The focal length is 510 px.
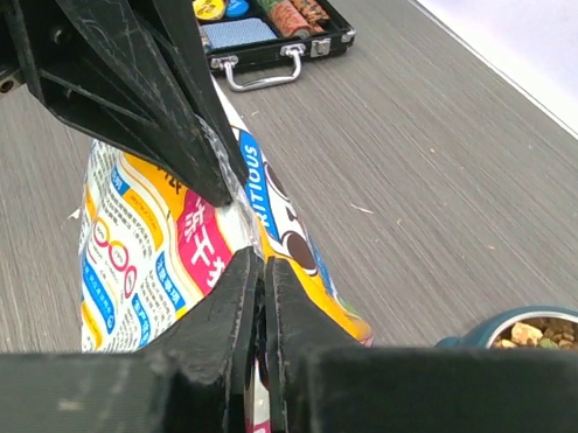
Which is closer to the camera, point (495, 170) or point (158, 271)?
point (158, 271)

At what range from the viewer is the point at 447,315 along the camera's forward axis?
0.471 metres

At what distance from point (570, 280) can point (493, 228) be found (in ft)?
0.289

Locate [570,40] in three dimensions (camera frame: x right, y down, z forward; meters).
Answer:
(0.363, -0.228, 0.658)

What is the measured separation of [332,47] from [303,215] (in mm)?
288

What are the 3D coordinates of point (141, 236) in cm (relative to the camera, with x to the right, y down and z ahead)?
(-6.7, 0.9, 22.7)

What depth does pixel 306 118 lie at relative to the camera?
62.7 centimetres

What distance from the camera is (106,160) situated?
0.246m

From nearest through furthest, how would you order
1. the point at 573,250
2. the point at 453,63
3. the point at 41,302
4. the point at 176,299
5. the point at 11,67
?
1. the point at 11,67
2. the point at 176,299
3. the point at 41,302
4. the point at 573,250
5. the point at 453,63

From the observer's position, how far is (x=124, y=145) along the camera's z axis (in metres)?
0.192

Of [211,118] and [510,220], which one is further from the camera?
[510,220]

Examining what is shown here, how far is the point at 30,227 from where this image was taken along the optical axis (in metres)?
0.481

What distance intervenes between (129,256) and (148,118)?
0.084 metres

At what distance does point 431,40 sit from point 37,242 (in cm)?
62.2

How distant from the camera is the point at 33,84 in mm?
180

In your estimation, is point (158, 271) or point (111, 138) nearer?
point (111, 138)

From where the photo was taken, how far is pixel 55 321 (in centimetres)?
42.4

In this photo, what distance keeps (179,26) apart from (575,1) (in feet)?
2.150

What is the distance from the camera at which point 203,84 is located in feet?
0.559

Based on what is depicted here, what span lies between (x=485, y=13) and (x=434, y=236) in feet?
1.401

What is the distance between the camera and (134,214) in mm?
230

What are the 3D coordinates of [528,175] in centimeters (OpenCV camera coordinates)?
(28.2, -4.8, 60.3)

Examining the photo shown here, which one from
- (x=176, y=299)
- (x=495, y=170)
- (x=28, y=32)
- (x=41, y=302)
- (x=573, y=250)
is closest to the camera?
(x=28, y=32)
